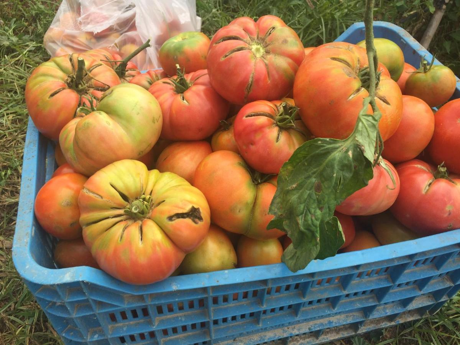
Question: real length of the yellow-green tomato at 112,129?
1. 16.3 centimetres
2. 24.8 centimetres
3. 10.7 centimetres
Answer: 3

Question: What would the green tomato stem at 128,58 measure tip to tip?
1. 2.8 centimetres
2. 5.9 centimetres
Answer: 2

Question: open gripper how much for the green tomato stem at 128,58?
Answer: 0.6 centimetres

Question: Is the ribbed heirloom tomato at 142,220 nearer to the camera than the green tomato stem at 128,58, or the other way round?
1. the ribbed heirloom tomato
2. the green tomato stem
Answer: 1

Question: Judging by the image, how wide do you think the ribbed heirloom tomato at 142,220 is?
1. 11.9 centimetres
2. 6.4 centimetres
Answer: 1

